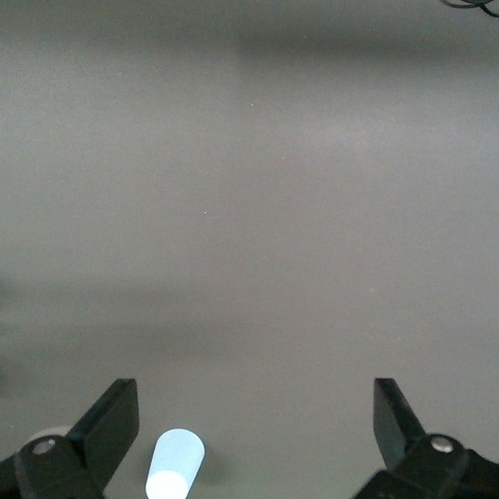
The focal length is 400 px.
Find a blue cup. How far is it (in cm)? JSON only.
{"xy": [176, 464], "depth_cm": 55.0}
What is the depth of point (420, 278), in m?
0.577
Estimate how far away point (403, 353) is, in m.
0.599
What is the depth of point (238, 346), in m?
0.591
